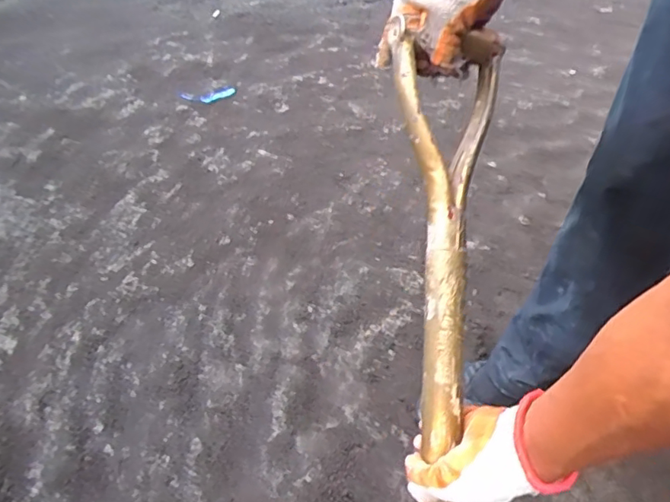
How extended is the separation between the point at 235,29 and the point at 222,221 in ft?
2.88

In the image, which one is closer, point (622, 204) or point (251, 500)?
point (622, 204)

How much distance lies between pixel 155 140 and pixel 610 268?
105.8cm

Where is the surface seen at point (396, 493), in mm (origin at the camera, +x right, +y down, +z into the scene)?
(83, 332, 710)

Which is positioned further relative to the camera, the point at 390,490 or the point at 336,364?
the point at 336,364

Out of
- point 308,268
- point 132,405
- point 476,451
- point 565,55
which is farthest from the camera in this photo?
point 565,55

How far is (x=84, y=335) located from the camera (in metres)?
0.87

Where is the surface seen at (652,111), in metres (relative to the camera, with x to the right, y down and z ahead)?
(0.274, -0.121, 0.454)

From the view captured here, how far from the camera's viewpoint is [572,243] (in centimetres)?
55.8

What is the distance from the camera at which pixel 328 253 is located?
1.01m

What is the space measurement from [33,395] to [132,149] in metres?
0.66

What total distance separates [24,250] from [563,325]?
98.8cm

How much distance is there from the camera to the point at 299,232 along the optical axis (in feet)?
3.42

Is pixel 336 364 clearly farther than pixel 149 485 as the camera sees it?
Yes

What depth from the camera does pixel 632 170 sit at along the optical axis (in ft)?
1.57

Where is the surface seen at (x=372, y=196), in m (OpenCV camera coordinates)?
(0.080, -0.117, 1.116)

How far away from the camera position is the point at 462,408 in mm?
481

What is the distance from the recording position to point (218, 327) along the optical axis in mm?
887

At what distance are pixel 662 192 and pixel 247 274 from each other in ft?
2.25

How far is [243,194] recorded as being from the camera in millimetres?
1116

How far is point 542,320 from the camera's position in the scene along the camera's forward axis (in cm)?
66.6

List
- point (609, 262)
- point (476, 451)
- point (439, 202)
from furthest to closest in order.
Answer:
point (609, 262)
point (439, 202)
point (476, 451)

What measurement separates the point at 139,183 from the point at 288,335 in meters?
0.54
